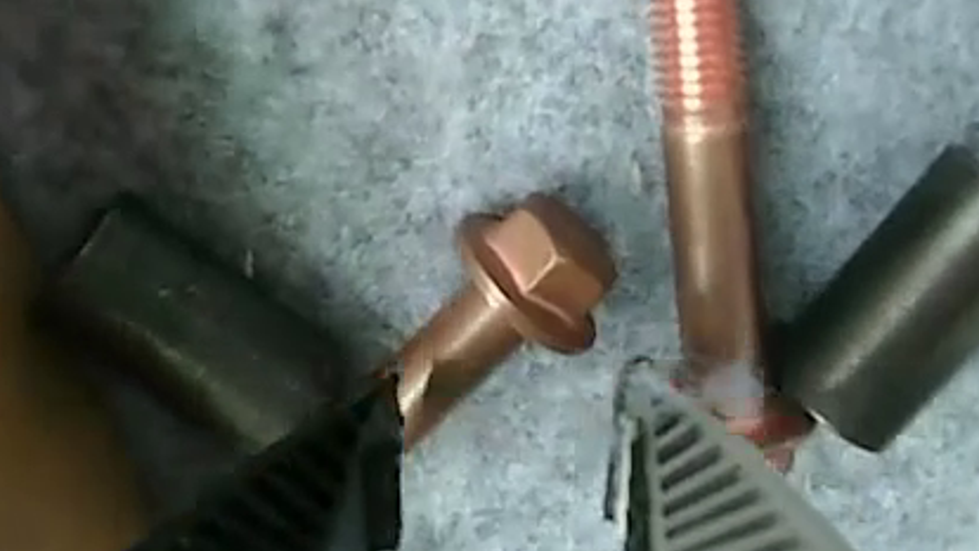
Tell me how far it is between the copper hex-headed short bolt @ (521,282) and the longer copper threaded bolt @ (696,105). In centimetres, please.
2.7
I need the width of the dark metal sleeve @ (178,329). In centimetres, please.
1.6
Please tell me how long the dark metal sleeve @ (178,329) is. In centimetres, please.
3.2
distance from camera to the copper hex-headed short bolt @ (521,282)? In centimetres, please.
11.7
